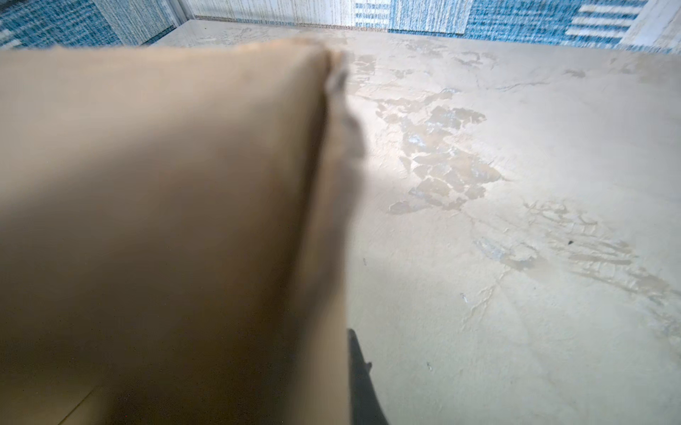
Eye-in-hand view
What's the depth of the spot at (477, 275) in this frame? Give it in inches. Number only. 7
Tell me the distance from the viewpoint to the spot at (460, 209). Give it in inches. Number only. 9
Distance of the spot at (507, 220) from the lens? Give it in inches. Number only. 8
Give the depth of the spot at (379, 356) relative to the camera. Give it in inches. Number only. 6
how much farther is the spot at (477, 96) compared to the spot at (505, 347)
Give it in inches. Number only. 6
